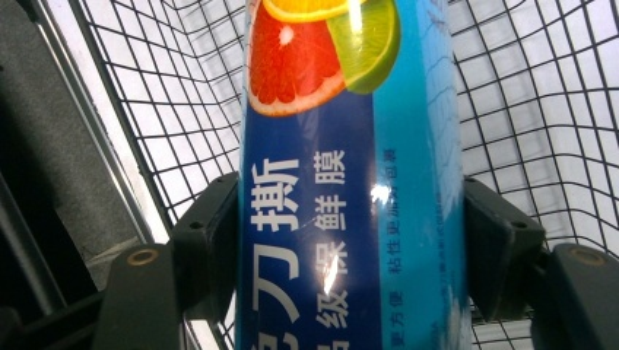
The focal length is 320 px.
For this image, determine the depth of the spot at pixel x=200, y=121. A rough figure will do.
about 7 in
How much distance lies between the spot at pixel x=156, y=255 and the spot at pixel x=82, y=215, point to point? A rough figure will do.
about 48 in
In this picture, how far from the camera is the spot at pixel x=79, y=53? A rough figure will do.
about 8 in
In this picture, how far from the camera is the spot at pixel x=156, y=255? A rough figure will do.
about 3 in
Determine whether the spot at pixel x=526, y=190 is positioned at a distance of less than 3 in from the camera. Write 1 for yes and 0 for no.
0
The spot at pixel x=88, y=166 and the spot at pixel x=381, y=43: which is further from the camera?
the spot at pixel x=88, y=166
